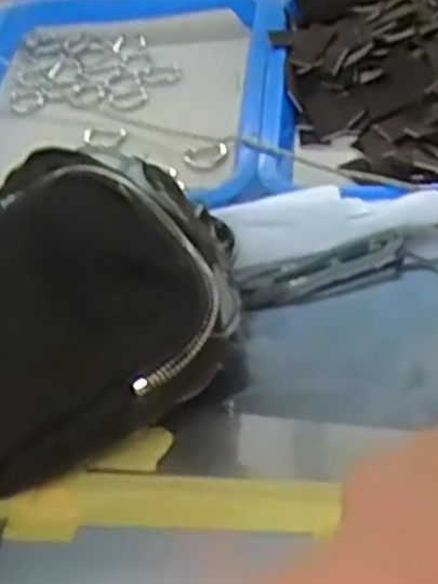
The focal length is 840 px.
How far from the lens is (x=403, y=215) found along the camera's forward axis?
1.518ft

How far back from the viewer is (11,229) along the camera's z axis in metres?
0.387

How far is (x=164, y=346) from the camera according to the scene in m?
0.369

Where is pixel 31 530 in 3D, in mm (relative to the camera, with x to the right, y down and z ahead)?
(-79, 102, 359)

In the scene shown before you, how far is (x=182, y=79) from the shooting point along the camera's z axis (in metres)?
0.657

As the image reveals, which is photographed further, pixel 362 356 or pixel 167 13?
pixel 167 13

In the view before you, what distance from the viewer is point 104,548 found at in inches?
13.51

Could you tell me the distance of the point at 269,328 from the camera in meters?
0.434

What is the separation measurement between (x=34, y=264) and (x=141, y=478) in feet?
0.345

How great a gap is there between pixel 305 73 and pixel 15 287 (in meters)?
0.312

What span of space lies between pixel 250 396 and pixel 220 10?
1.265ft

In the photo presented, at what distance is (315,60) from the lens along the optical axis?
0.607 meters

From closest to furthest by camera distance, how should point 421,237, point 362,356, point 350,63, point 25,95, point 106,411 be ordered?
point 106,411
point 362,356
point 421,237
point 350,63
point 25,95

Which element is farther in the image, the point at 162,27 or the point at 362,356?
the point at 162,27

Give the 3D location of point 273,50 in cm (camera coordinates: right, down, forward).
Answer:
(4.0, -17.0, 61.7)

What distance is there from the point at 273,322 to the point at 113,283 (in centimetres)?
9.3

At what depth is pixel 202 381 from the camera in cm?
37.9

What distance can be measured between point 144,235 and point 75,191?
1.44 inches

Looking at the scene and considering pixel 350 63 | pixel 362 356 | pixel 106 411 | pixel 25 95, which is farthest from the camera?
pixel 25 95

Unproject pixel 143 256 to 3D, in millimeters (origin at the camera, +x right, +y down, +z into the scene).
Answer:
(-33, -15, 387)

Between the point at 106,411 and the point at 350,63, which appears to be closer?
the point at 106,411

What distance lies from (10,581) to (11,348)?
3.84 inches

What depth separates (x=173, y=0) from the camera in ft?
2.325
